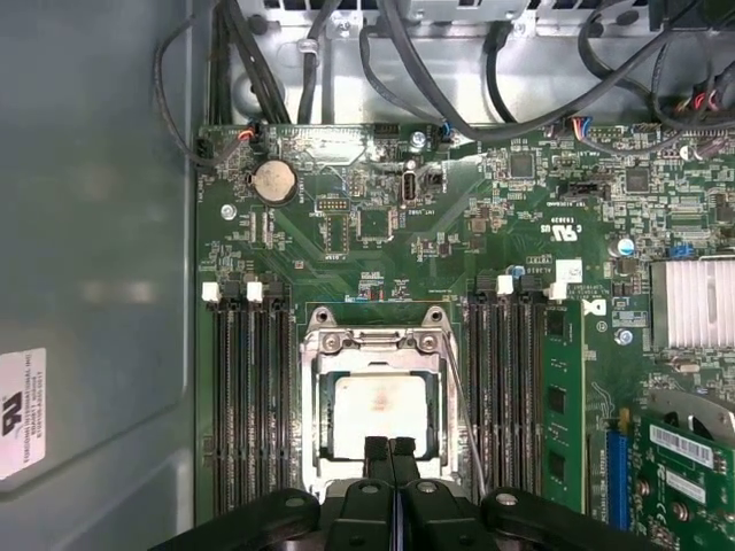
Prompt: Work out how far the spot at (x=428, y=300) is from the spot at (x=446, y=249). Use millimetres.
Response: 26 millimetres

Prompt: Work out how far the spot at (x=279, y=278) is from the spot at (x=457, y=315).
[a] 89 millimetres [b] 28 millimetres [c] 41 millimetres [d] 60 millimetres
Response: a

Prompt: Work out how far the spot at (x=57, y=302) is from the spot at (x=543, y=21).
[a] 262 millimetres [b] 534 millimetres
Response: a

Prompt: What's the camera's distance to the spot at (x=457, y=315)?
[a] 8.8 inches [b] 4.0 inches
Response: a

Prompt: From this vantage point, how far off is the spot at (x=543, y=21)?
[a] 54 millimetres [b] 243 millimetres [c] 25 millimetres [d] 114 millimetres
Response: b

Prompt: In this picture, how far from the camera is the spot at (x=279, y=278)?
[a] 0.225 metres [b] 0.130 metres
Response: a

